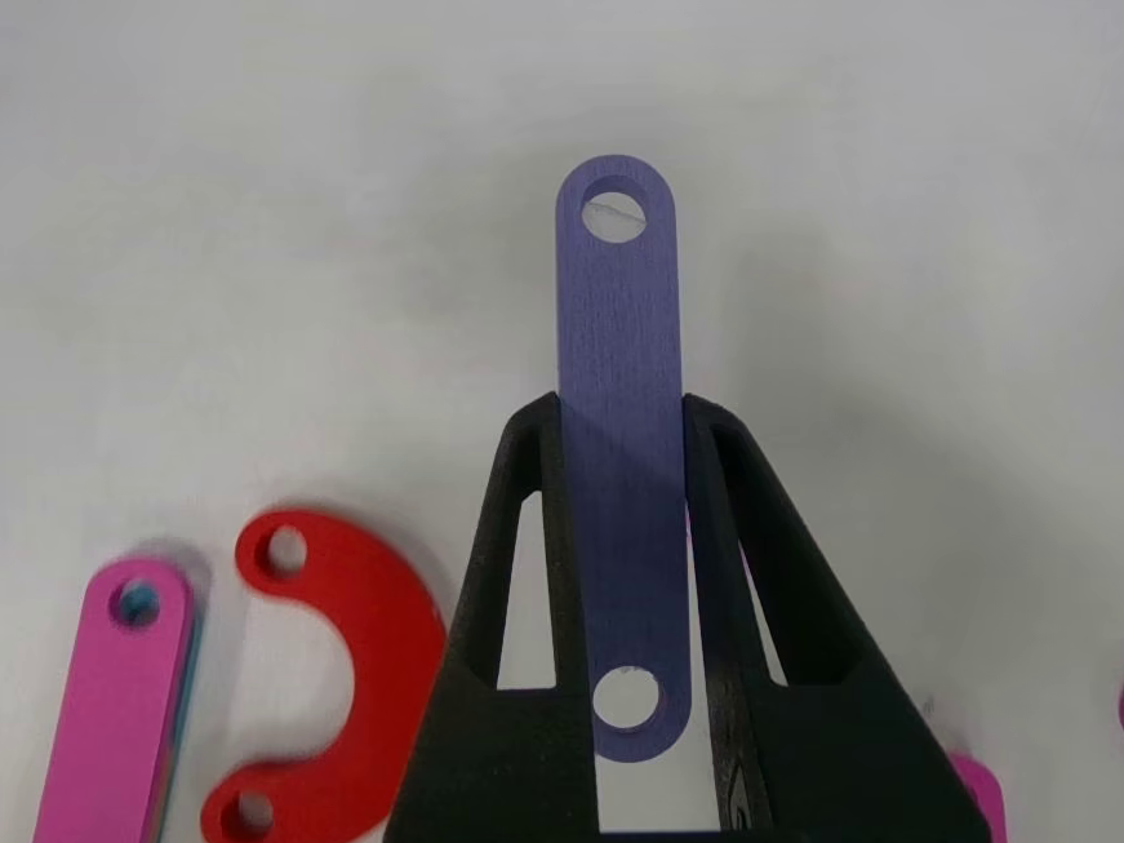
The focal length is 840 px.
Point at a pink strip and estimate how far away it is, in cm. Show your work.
Location: (109, 736)
Edges: (57, 727), (175, 752)
Apparent span = √((175 − 57)² + (752 − 727)²) = 121 px
Physical span ≈ 2.2 cm
Depth = focal length × physical span / apparent span = 840 × 2.2 / 121 = 15.3 cm
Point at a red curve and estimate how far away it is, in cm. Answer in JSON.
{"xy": [395, 679], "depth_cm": 16.2}
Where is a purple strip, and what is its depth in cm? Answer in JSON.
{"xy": [618, 310], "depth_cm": 12.4}
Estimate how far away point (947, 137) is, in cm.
18.5
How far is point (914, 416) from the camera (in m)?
0.18
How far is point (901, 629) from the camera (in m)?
0.17
